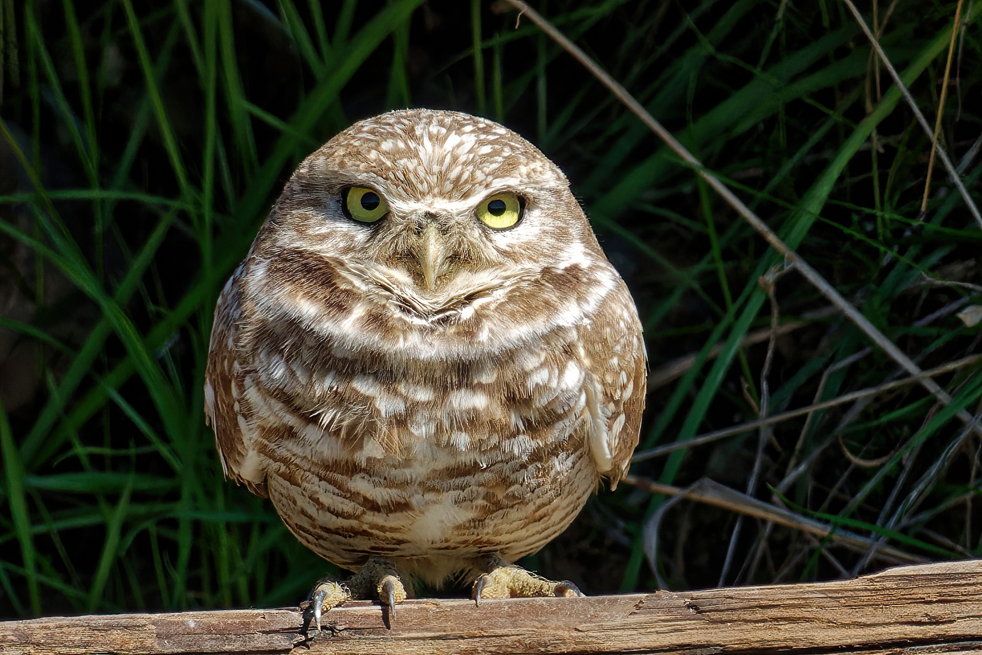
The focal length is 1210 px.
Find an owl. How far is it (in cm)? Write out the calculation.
Location: (424, 361)
Edges: (393, 613), (424, 109)
Size in pixels = √((424 − 393)² + (613 − 109)²) = 505 px
Physical size ≈ 18.5 cm
Distance from the camera = focal length × physical size ÷ size in pixels = 1210 × 18.5 ÷ 505 = 44.3 cm
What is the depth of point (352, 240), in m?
0.438
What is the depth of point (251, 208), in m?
0.553
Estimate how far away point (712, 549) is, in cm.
61.8
